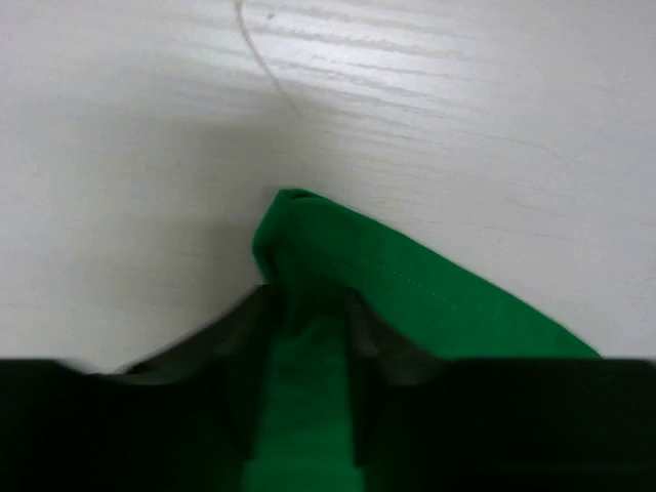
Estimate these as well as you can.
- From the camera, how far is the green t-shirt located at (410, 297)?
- 154 millimetres
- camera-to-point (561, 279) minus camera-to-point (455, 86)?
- 29 millimetres
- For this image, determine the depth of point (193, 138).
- 133 millimetres
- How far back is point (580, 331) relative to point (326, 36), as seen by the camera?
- 47 millimetres
